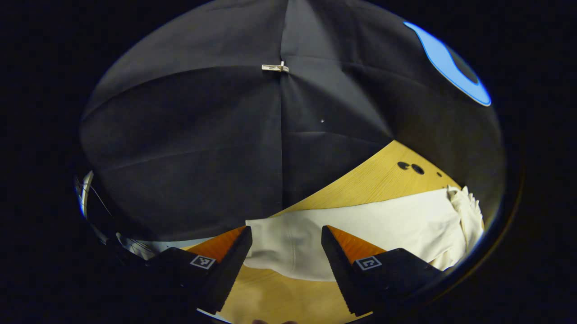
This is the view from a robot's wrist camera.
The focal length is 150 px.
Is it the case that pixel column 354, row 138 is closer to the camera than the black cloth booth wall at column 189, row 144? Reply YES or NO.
NO
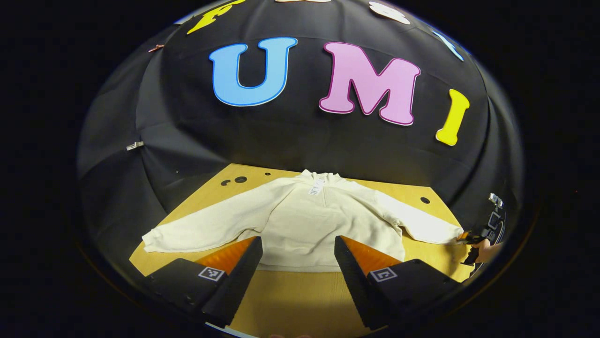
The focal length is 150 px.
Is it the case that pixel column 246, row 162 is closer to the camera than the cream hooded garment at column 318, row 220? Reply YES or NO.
NO
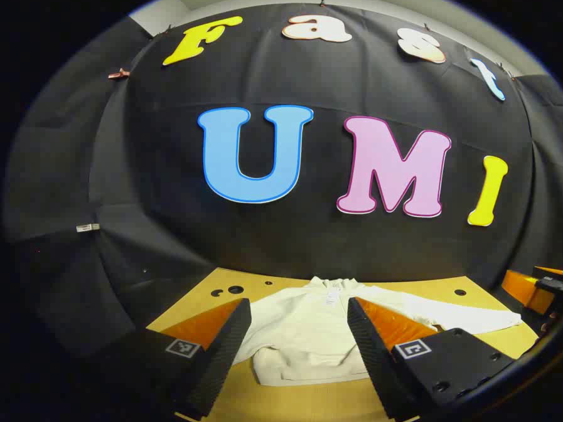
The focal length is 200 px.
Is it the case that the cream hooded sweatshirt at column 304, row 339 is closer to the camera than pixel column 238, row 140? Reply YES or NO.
YES
